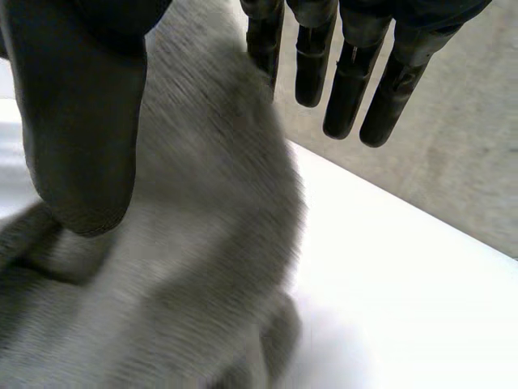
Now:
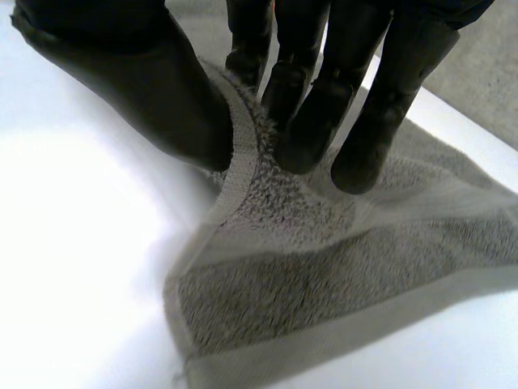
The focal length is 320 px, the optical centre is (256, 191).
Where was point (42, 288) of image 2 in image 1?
out of view
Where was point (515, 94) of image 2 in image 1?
[487, 207]
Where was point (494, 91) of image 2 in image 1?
[469, 205]
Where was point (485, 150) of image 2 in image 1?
[478, 258]
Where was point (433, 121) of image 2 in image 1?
[427, 236]
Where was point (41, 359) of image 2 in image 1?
out of view
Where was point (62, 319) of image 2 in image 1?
out of view
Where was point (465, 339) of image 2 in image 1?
out of view
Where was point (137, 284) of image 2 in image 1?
out of view
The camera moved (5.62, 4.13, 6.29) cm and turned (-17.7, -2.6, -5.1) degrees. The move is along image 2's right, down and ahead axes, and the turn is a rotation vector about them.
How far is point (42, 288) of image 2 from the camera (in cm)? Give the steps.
Same point in image 1: out of view, so can't triangulate
Estimated depth ≈ 14.7 cm
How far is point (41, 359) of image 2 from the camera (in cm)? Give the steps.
Same point in image 1: out of view, so can't triangulate
Estimated depth ≈ 13.0 cm
